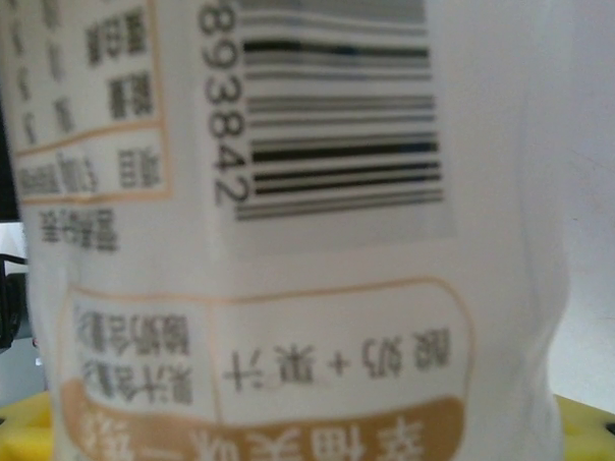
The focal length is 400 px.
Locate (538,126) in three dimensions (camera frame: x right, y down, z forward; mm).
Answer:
(90, -41, 158)

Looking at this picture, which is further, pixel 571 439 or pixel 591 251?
pixel 591 251

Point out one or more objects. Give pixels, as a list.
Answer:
- white-labelled bottle [311, 246]

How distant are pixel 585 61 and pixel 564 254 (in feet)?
0.244

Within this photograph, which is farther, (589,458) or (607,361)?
(607,361)

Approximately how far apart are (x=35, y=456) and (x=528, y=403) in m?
0.081

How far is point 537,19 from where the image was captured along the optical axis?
0.531 feet

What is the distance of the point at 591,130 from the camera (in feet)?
0.502

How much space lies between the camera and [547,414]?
0.067 metres

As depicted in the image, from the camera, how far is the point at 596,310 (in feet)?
0.491

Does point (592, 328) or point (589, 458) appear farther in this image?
point (592, 328)

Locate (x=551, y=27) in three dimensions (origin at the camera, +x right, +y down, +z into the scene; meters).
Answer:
(0.096, -0.080, 0.160)

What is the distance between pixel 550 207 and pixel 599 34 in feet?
0.220

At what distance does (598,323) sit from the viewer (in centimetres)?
14.9

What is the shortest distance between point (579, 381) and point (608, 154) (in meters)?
0.086

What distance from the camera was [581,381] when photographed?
0.496 ft

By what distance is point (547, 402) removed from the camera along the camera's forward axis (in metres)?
0.070

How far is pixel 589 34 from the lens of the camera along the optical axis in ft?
0.507
